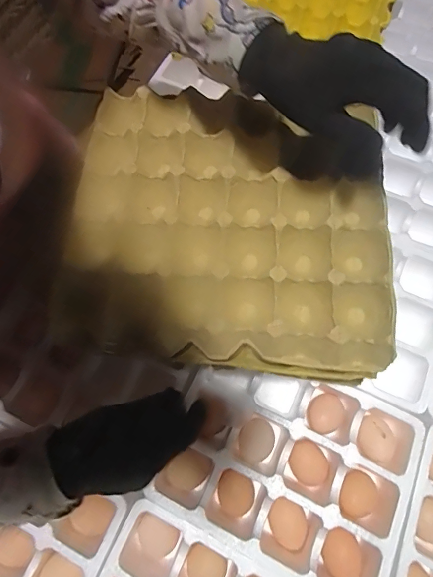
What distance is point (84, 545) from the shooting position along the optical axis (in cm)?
41.7

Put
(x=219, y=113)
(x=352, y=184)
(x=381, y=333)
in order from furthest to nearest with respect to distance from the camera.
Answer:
(x=219, y=113) → (x=352, y=184) → (x=381, y=333)

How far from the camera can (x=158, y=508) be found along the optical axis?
15.71 inches

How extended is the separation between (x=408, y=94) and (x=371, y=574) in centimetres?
44.5

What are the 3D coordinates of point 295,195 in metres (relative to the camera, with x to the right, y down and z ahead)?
(0.077, -0.092, 0.347)

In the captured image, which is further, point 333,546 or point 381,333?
point 333,546

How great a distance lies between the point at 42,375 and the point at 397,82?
1.512 ft

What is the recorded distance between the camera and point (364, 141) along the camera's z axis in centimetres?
27.0

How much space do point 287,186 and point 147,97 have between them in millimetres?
183

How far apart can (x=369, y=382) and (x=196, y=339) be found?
205 millimetres

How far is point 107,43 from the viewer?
1.376 m

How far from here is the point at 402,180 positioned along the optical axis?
18.53 inches

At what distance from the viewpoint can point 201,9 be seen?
255mm

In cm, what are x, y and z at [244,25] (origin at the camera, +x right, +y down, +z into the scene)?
(2.1, -18.9, 24.4)

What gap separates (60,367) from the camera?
459 mm

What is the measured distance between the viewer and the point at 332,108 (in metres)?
0.242

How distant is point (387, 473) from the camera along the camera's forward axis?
0.387 m

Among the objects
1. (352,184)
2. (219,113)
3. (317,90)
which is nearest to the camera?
(317,90)

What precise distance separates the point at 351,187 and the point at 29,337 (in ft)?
1.324

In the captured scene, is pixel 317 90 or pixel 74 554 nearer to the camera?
pixel 317 90

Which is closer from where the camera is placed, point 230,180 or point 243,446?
point 230,180

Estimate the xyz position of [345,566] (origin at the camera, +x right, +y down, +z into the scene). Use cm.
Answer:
(13.3, 27.9, 40.8)

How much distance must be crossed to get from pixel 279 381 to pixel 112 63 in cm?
147.1
